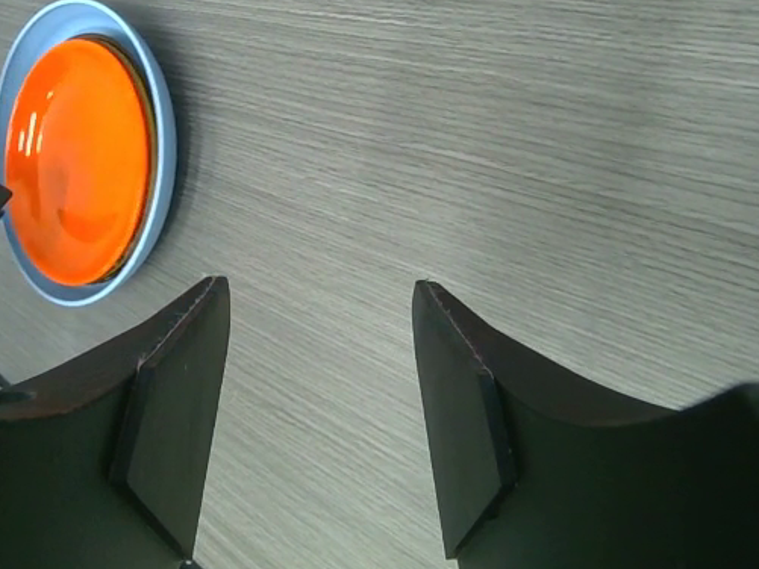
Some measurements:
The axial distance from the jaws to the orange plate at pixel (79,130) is 8.1 inches.
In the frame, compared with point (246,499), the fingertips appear higher.
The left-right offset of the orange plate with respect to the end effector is 6.2 inches left.
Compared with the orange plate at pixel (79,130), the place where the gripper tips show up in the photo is lower.
